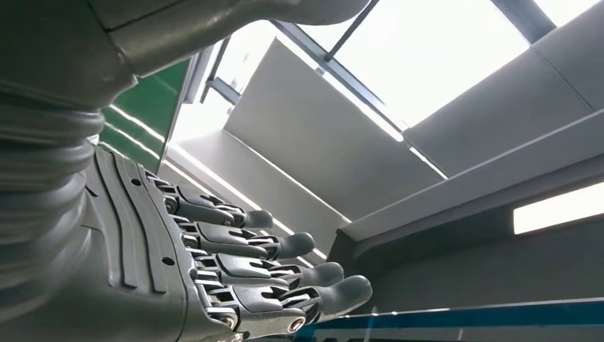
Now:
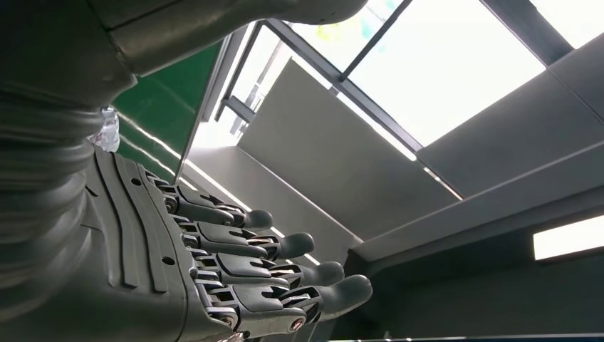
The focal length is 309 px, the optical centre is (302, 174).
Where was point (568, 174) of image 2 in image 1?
[547, 151]
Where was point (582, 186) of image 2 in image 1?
[560, 163]
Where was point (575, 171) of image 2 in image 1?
[555, 148]
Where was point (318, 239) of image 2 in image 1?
[307, 220]
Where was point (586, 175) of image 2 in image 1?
[564, 152]
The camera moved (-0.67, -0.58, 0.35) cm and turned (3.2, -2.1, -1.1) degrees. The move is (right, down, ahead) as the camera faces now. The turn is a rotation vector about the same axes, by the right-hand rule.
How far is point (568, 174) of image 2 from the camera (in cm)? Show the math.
In image 1: (547, 151)
Lens distortion: small
Corrected for the turn = (547, 151) rotated by (-3.2, 2.1, 1.1) degrees = (566, 173)
Shift in x = 566 − 568 = -2 px, too small to triangulate
Depth ≈ 216.8 cm
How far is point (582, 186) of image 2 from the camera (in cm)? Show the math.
In image 1: (560, 163)
Lens distortion: small
Corrected for the turn = (560, 163) rotated by (-3.2, 2.1, 1.1) degrees = (580, 185)
Shift in x = 580 − 582 = -2 px, too small to triangulate
Depth ≈ 218.3 cm
